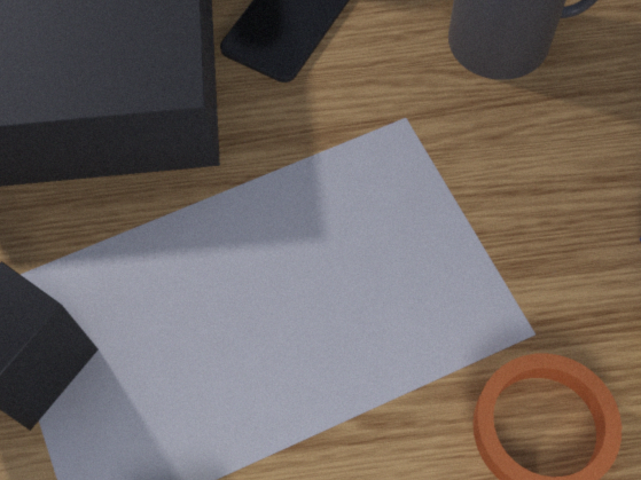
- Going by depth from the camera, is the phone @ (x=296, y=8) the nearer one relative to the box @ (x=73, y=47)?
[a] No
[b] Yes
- [a] No
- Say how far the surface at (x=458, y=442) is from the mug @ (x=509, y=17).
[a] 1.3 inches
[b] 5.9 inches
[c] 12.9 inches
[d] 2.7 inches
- [c] 12.9 inches
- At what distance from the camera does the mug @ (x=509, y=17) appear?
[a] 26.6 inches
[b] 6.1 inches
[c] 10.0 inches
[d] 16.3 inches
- [a] 26.6 inches
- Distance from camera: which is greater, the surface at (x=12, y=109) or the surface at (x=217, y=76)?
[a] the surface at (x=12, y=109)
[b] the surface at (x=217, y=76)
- [b] the surface at (x=217, y=76)
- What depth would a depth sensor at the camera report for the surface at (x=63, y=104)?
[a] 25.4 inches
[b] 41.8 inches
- [a] 25.4 inches
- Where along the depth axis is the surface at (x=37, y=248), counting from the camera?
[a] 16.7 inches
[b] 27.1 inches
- [b] 27.1 inches
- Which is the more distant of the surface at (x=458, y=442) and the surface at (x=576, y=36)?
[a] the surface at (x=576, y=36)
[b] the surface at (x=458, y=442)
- [a] the surface at (x=576, y=36)
